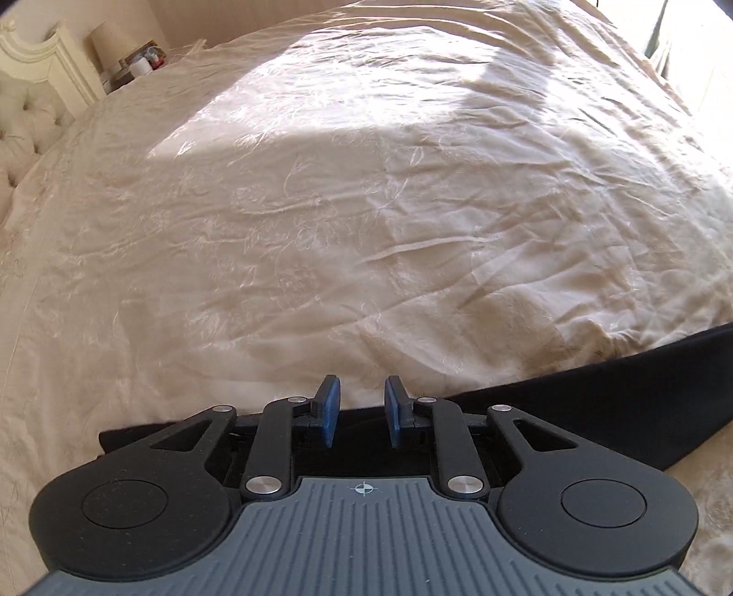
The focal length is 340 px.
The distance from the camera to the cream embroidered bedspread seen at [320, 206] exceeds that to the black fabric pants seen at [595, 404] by 158 mm.
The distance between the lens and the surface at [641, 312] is 272 mm.
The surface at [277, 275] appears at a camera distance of 360 mm.
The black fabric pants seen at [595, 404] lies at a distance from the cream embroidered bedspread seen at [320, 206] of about 362 mm.
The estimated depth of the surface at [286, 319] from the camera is 333 mm.
